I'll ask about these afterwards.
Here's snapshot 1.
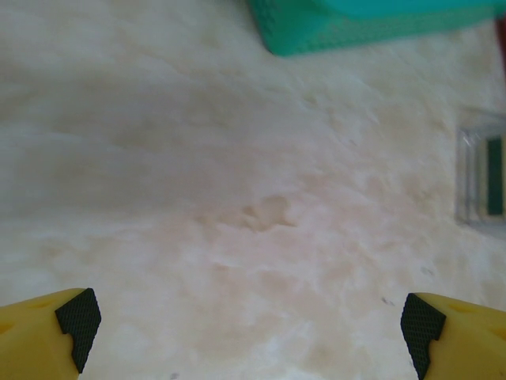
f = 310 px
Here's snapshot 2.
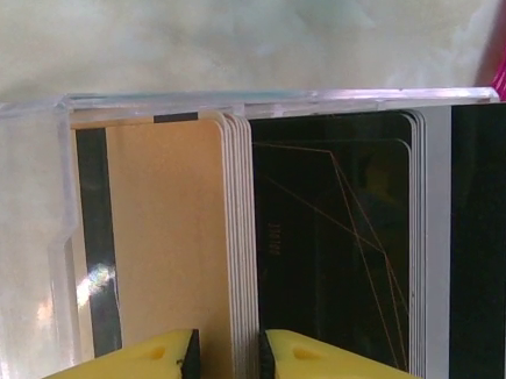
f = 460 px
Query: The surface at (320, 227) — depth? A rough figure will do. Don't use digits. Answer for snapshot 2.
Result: twelve centimetres
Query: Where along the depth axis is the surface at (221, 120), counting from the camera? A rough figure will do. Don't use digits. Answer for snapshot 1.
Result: twenty-four centimetres
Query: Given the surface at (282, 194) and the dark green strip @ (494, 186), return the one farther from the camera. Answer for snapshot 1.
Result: the dark green strip @ (494, 186)
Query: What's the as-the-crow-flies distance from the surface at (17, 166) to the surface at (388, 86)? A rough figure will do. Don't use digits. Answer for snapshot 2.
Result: fourteen centimetres
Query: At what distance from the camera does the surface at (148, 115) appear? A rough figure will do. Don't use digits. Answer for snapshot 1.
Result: twenty-two centimetres
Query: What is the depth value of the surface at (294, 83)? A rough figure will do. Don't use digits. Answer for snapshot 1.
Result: twenty-seven centimetres
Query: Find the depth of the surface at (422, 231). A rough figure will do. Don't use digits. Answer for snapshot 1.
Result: twenty-nine centimetres
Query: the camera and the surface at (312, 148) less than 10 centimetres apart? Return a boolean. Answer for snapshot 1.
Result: false
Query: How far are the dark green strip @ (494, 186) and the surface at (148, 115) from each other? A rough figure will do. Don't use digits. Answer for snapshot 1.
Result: thirty-four centimetres
